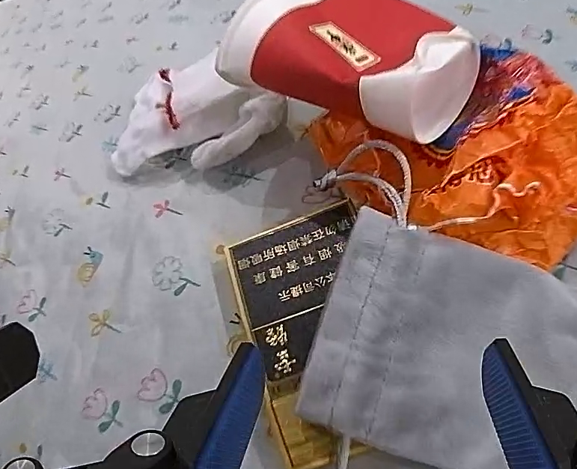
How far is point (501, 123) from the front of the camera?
0.454 feet

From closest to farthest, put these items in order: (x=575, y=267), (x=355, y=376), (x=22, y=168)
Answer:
(x=355, y=376) < (x=575, y=267) < (x=22, y=168)

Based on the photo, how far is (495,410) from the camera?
0.10 metres

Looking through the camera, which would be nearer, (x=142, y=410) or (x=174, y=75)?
(x=142, y=410)

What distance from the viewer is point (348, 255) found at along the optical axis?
0.471 ft

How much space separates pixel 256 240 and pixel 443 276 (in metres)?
0.08

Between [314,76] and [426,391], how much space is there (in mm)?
111

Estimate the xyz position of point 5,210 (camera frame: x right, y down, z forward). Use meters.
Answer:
(-0.190, -0.016, 0.268)

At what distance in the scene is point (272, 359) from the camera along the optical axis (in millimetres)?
156

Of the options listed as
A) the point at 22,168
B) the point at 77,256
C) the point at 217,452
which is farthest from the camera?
the point at 22,168

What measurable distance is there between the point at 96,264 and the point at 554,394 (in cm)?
20.5

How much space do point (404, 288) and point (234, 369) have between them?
60mm

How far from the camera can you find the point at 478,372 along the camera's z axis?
0.13m

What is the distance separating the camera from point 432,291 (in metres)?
0.14

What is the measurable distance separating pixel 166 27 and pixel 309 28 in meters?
0.21

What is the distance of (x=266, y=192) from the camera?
0.21 m

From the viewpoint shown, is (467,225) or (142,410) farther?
(142,410)

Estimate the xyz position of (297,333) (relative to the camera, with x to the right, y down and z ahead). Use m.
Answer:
(0.003, 0.034, 0.159)

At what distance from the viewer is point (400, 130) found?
0.15 meters

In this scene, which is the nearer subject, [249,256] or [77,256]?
[249,256]

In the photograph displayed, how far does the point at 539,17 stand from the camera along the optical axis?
0.23 metres

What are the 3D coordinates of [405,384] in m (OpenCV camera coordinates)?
(0.034, 0.045, 0.130)

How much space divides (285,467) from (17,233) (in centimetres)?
21.1
